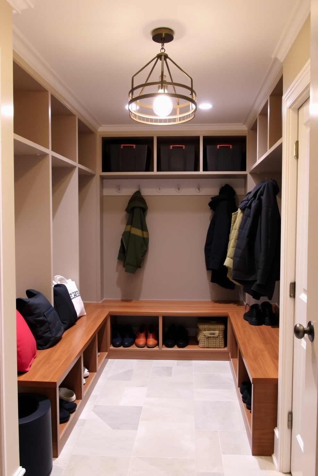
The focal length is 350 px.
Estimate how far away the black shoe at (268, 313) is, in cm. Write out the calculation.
Opposite edges: (266, 301), (270, 326)
True size across the view ≈ 22.5 cm
Apparent size = √((270 - 266)² + (326 - 301)²) = 25 px
Depth = focal length × true size / apparent size = 350 × 22.5 / 25 = 315.0 cm
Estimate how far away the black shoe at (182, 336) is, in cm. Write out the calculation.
Opposite edges: (181, 325), (181, 348)
True size across the view ≈ 24.6 cm
Apparent size = 348 - 325 = 23 px
Depth = focal length × true size / apparent size = 350 × 24.6 / 23 = 374.3 cm
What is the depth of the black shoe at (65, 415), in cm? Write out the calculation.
Opposite edges: (61, 407), (61, 423)
True size across the view ≈ 10.7 cm
Apparent size = 423 - 407 = 16 px
Depth = focal length × true size / apparent size = 350 × 10.7 / 16 = 234.1 cm
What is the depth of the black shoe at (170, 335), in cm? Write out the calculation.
Opposite edges: (172, 324), (170, 347)
True size across the view ≈ 25.6 cm
Apparent size = √((172 - 170)² + (347 - 324)²) = 23 px
Depth = focal length × true size / apparent size = 350 × 25.6 / 23 = 389.6 cm
